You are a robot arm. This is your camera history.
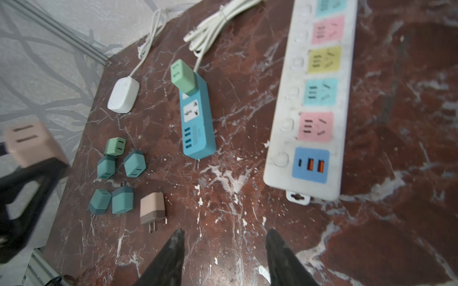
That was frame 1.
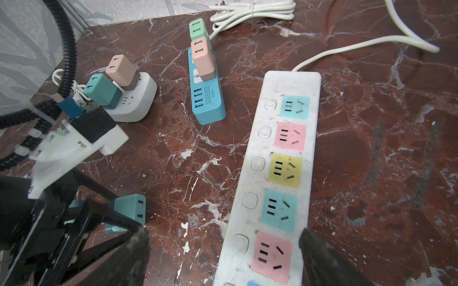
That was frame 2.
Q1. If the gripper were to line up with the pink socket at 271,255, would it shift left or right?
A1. right

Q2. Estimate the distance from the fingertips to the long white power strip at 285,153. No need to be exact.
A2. approximately 0.13 metres

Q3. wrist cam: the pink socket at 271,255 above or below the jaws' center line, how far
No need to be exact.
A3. 0.08 metres down

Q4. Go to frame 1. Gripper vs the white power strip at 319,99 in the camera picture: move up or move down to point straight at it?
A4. up

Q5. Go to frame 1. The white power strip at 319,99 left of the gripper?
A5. no

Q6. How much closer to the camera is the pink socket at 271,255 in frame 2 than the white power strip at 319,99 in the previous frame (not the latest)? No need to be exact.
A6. 0.03 metres

